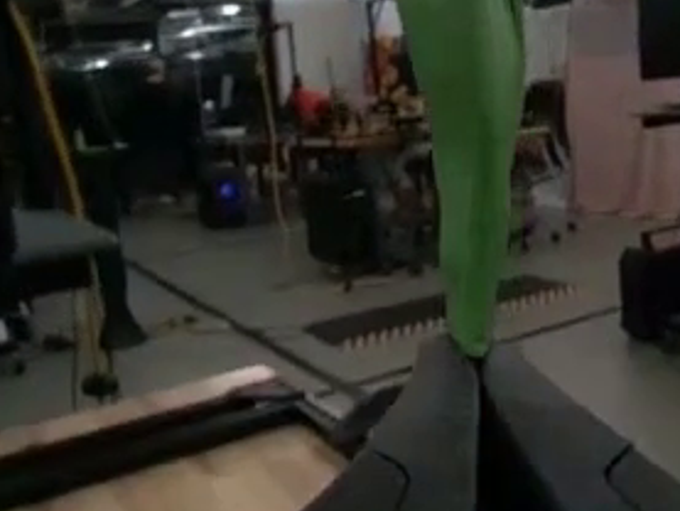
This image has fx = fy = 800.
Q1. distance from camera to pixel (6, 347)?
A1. I'd say 12.5 ft.

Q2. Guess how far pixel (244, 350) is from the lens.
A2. About 11.9 ft from the camera.

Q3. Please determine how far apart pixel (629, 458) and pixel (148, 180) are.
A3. roughly 19.9 ft

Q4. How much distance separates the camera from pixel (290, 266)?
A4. The camera is 16.9 ft from pixel (290, 266).

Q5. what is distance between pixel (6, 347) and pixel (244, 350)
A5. Estimated: 3.7 ft.

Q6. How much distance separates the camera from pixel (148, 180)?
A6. I'd estimate 19.5 ft.

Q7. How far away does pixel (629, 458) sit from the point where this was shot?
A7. About 0.2 ft from the camera.

